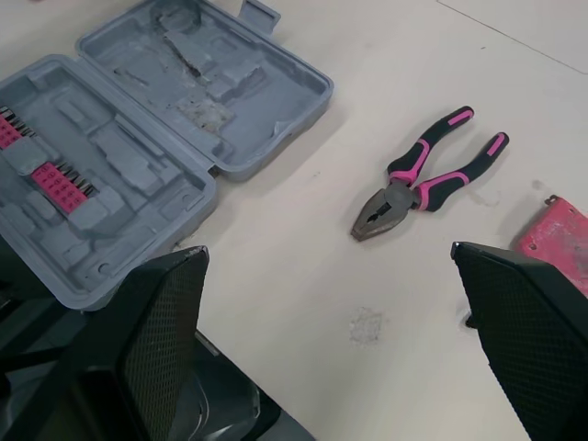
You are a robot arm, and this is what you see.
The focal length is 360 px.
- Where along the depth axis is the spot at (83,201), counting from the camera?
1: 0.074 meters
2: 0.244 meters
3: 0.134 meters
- 2
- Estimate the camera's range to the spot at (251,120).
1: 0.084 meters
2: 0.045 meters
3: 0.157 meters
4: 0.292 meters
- 4
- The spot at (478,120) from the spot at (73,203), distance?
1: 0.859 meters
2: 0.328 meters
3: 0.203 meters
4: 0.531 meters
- 2
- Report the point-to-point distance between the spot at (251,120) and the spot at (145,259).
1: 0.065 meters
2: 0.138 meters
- 2
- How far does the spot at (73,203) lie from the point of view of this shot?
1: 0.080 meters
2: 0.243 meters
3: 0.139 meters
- 2
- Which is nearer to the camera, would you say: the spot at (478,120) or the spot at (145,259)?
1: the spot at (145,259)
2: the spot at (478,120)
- 1
